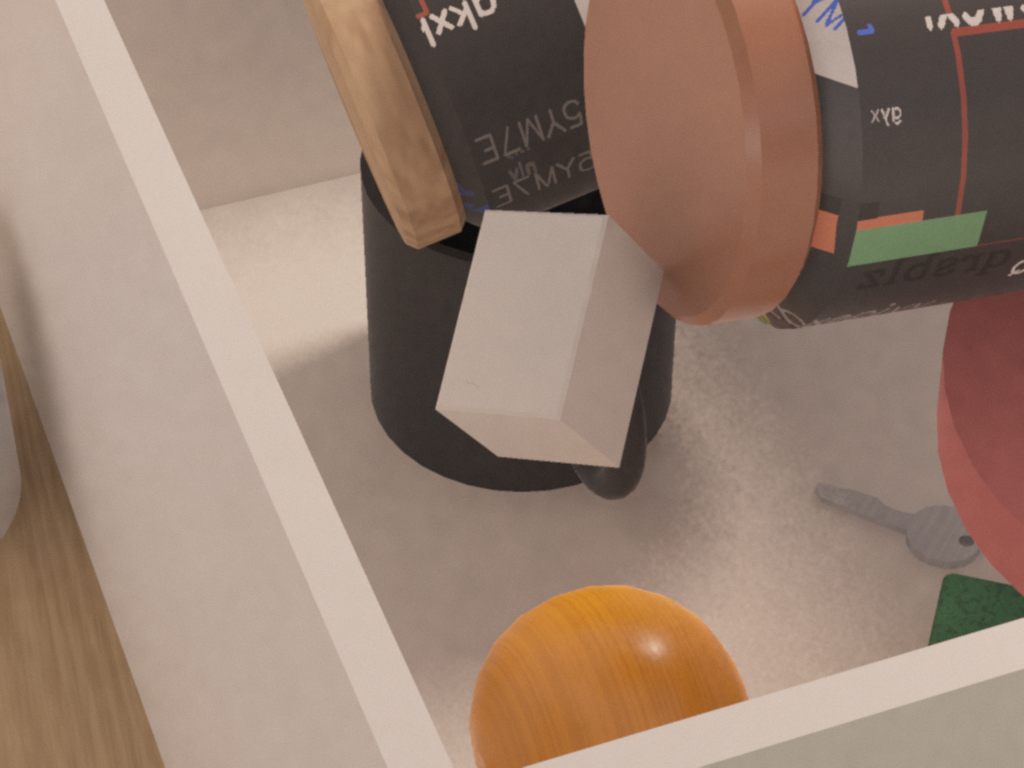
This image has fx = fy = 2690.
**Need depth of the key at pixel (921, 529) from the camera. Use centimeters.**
The camera depth at the key at pixel (921, 529) is 68.9 centimetres.

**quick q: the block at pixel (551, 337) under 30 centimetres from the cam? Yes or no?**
no

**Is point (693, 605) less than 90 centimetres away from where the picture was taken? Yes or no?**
yes

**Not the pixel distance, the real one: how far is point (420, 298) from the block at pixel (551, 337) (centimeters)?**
A string stretched from point (420, 298) to the block at pixel (551, 337) would measure 18.4 centimetres.

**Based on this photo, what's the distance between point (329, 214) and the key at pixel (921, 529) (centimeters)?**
The distance from point (329, 214) to the key at pixel (921, 529) is 20.4 centimetres.

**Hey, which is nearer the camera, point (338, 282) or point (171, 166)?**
Of point (338, 282) and point (171, 166), nearest the camera position is point (171, 166).

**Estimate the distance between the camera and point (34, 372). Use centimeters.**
Point (34, 372) appears at a camera distance of 70.9 centimetres.

